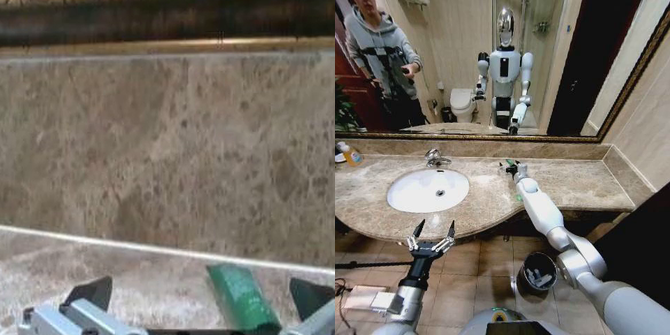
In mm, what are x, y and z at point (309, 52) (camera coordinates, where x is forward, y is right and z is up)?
(249, 96, 58)

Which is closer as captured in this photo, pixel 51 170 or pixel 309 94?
pixel 309 94

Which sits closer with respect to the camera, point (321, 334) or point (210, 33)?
point (321, 334)

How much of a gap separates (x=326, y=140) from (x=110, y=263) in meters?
0.183

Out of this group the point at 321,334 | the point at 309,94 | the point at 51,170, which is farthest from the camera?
the point at 51,170

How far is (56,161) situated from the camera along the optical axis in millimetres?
336

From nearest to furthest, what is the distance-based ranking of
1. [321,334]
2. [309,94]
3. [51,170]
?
[321,334], [309,94], [51,170]

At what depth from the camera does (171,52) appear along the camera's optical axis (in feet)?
0.922

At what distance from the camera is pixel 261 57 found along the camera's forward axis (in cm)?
25.9

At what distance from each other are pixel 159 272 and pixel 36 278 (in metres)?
0.099

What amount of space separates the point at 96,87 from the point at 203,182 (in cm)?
10.4

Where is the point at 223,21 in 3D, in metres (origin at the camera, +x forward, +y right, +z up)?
(0.262, 0.039, 0.077)

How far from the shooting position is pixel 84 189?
0.333 meters

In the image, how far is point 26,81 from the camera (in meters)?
0.327

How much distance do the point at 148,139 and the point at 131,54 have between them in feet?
0.169

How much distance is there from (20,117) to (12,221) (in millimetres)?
82

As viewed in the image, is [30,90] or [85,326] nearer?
[85,326]

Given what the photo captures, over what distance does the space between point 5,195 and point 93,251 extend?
0.104 metres

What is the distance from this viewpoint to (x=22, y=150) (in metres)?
0.345

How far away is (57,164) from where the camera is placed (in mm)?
336

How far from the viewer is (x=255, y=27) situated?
25.7 cm

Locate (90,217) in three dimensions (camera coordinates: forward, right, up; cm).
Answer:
(33.8, -6.9, -3.4)

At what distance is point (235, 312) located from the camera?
0.745ft
